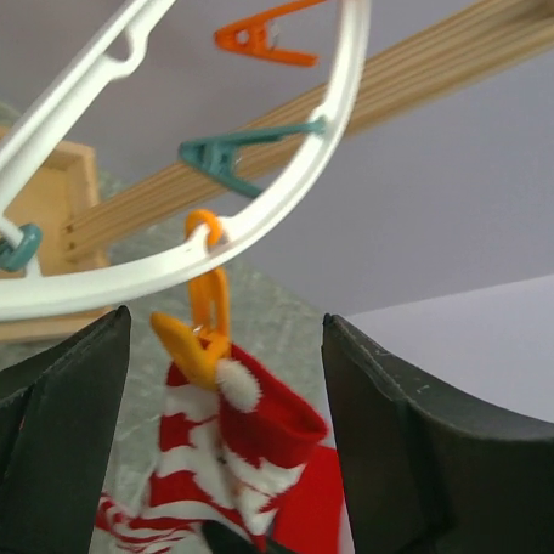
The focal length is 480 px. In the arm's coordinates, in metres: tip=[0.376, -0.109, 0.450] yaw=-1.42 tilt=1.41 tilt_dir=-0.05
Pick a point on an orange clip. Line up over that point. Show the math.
Orange clip: pixel (199, 346)
Where the gripper would land: (173, 335)
Offset right in the picture ~ 0.013 m
Offset up in the picture ~ -0.001 m
Picture right, in the arm's axes = (cos(yaw), sin(yaw)) = (cos(-1.42), sin(-1.42)) = (0.150, -0.989)
Picture up, in the arm's axes = (-sin(yaw), cos(yaw)) = (0.989, 0.150)
Move = offset right * picture right + offset up * picture up = 0.013 * (0.150, -0.989) + (-0.001) * (0.989, 0.150) = (0.001, -0.013) m
Goal = tip + move = (0.376, -0.109) + (0.001, -0.013) = (0.377, -0.122) m
Distance to move = sqrt(0.001**2 + (-0.013)**2) = 0.013 m
Lined up to begin with (within 0.02 m)? 0.013 < 0.02, so yes
